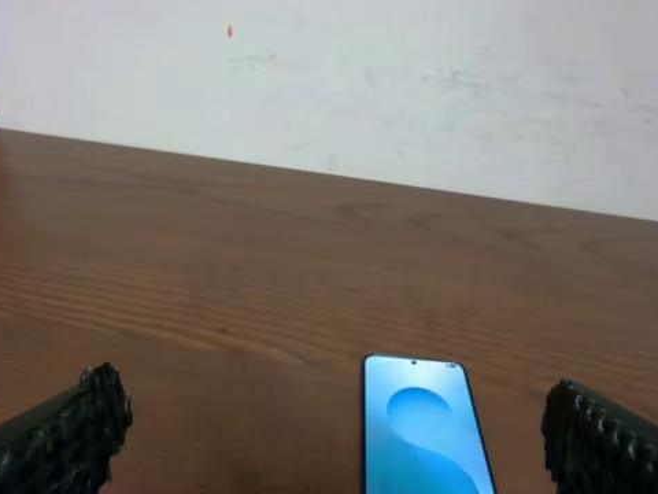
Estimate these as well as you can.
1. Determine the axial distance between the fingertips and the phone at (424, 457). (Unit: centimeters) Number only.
10.8
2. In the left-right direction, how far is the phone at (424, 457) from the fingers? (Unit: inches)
right 2.1
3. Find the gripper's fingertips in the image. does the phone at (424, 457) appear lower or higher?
lower
